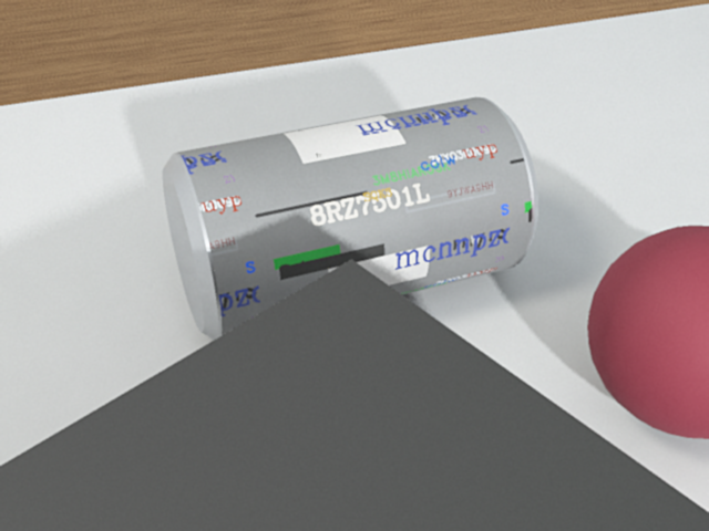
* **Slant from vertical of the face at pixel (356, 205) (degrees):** 45°
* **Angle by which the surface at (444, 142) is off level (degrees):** 19°
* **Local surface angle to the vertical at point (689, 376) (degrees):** 15°
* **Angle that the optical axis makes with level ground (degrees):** 41°
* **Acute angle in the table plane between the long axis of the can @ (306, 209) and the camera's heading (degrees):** 68°
